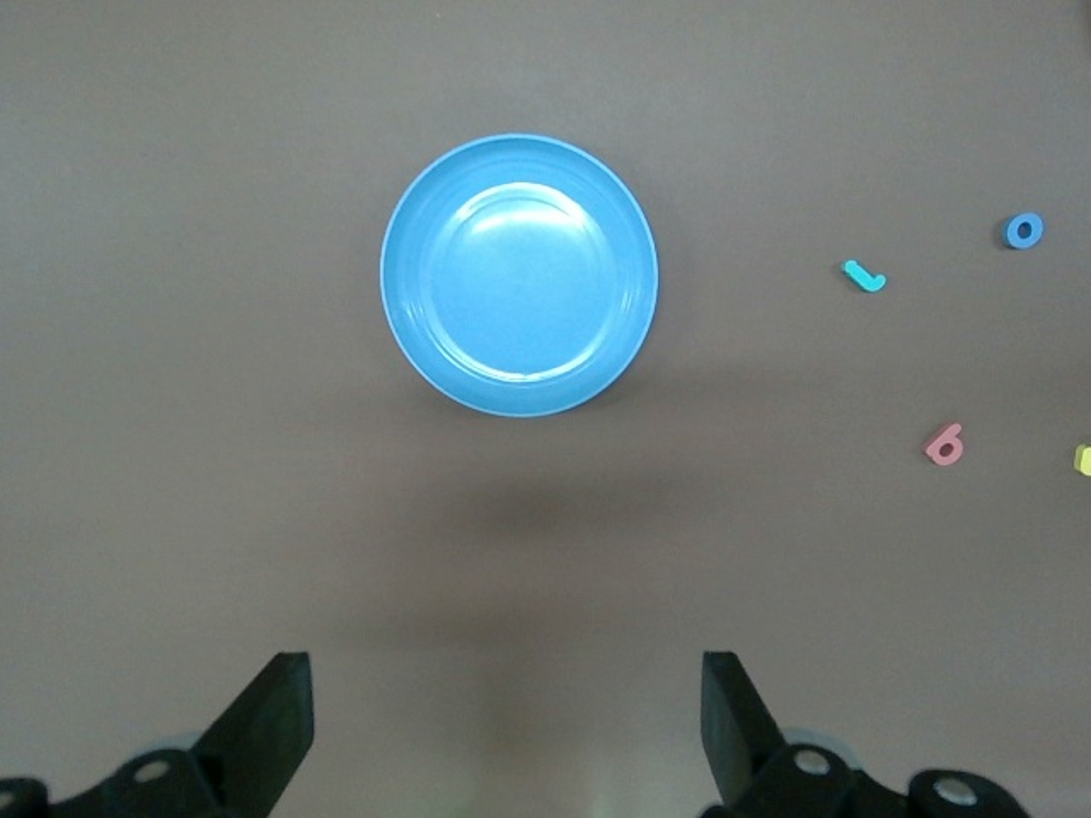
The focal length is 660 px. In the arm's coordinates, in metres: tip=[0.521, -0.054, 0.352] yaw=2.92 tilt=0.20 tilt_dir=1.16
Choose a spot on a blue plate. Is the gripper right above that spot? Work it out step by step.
Blue plate: pixel (520, 276)
Where the gripper would land: (553, 370)
Error right in the image ~ -0.024 m
Error up in the image ~ 0.068 m
Image right, in the arm's axes = (cos(yaw), sin(yaw)) = (cos(2.92), sin(2.92)) = (-0.976, 0.220)
Image up, in the arm's axes = (-sin(yaw), cos(yaw)) = (-0.220, -0.976)
Move = error right * image right + error up * image up = -0.024 * (-0.976, 0.220) + 0.068 * (-0.220, -0.976) = (0.008, -0.072) m
New position = tip + move = (0.521, -0.054) + (0.008, -0.072) = (0.529, -0.126) m
Length of the move = sqrt(0.008**2 + (-0.072)**2) = 0.072 m
Lined up (within 0.02 m)? 0.072 >= 0.02, so no
